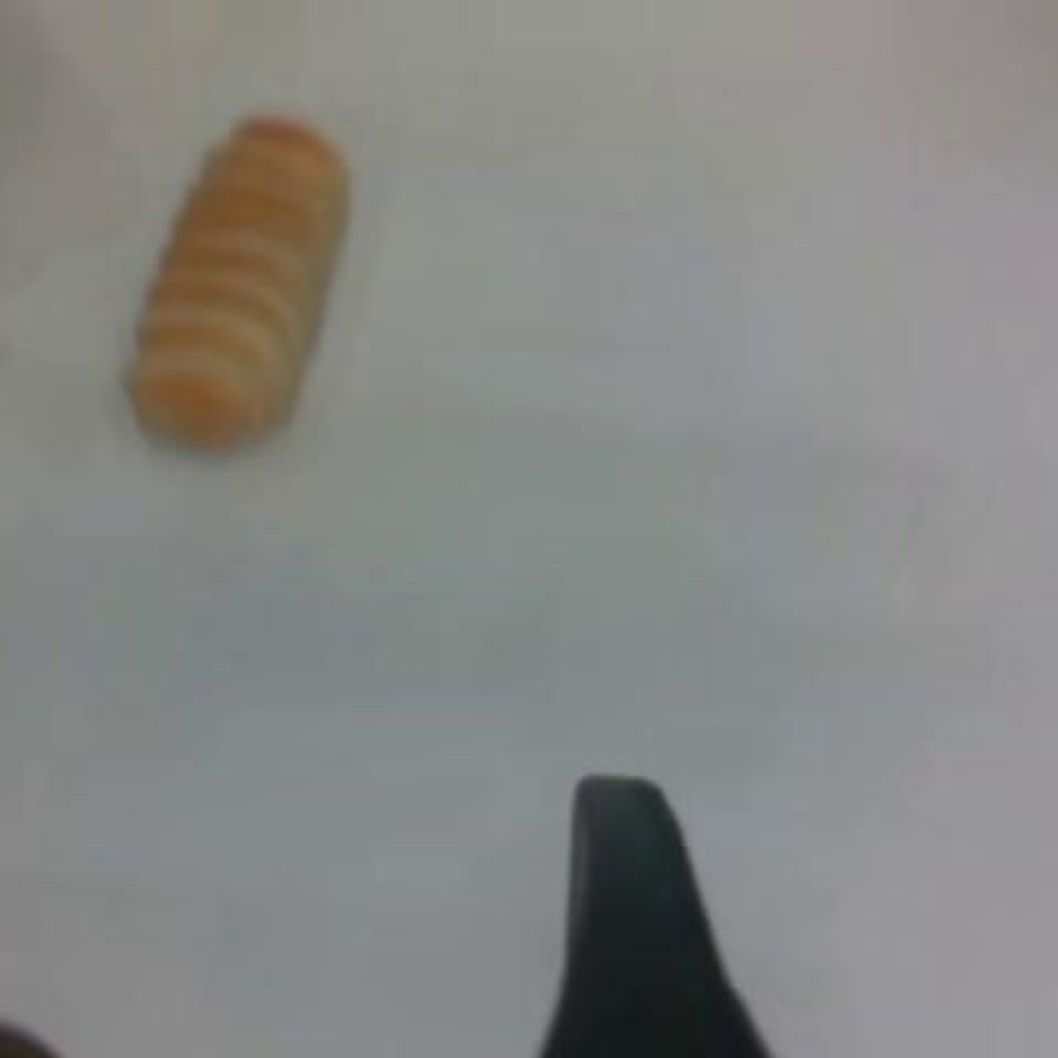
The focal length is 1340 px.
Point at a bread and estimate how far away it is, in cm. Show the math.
Location: (234, 298)
Edges: (165, 261), (319, 305)
Size in pixels = √((319 − 165)² + (305 − 261)²) = 160 px
Actual size ≈ 6.1 cm
Distance = focal length × actual size / size in pixels = 1340 × 6.1 / 160 = 51.1 cm
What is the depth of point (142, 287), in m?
0.557
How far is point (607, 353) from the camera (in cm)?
53.2
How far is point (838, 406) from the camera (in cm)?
51.6
